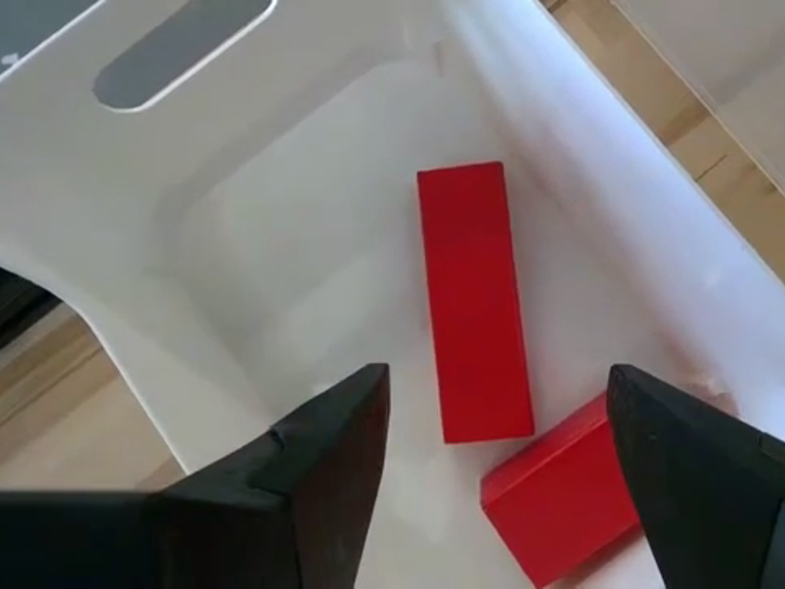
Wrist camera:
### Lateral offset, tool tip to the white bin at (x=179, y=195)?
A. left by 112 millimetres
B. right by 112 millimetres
A.

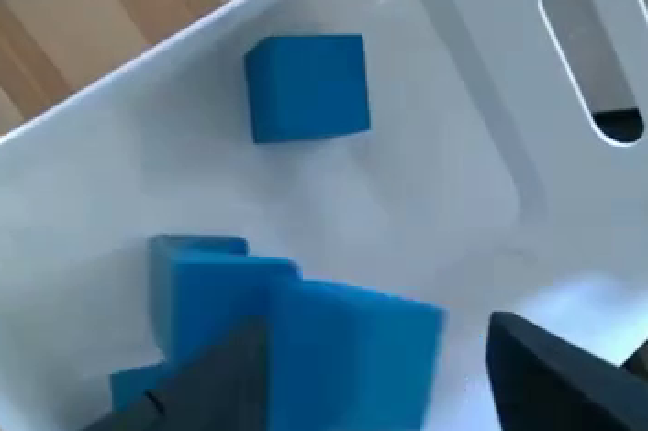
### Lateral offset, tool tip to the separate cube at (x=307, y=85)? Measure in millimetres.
left by 17 millimetres

